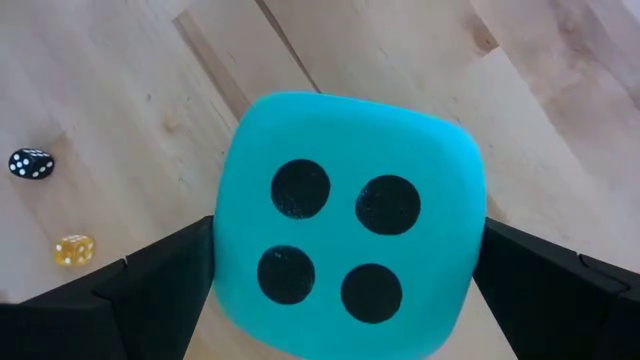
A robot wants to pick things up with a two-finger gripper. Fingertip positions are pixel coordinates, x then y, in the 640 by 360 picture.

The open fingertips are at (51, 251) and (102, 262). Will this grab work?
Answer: Yes

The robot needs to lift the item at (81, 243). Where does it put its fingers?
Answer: [[49, 246], [106, 251]]

